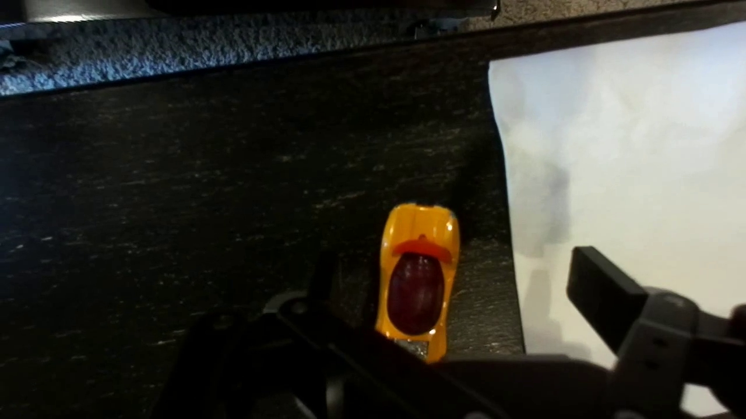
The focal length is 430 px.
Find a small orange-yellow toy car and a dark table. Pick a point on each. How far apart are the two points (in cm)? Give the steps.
Small orange-yellow toy car: pixel (451, 233), depth ≈ 16.5 cm
Dark table: pixel (175, 204), depth ≈ 17.8 cm
Offset across the image ≈ 11.3 cm
Depth offset = 17.8 - 16.5 = 1.3 cm
Total distance = √(offset across the image² + depth offset²) = √(11.3² + 1.3²) = 11.4 cm
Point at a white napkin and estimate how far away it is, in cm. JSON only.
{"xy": [600, 134], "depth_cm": 18.0}
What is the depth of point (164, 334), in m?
0.182
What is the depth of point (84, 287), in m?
0.180
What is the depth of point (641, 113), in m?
0.179
